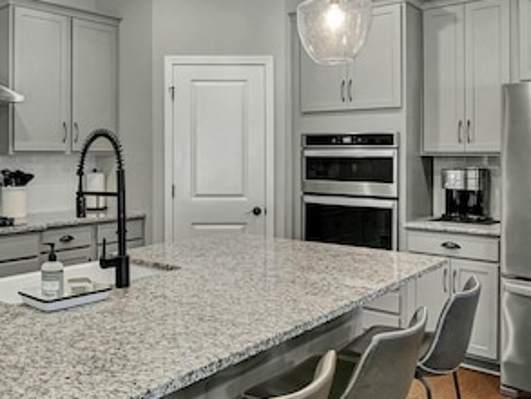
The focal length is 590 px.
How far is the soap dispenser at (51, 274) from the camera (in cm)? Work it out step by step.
Opposite edges: (52, 242), (52, 299)
True size ≈ 16.9 cm
Size in the image = 299 - 242 = 57 px
Depth = focal length × true size / size in the image = 590 × 16.9 / 57 = 174.9 cm
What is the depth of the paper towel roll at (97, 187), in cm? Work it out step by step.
Opposite edges: (95, 170), (97, 210)
True size ≈ 32.0 cm
Size in the image = √((97 - 95)² + (210 - 170)²) = 40 px
Depth = focal length × true size / size in the image = 590 × 32.0 / 40 = 472.0 cm
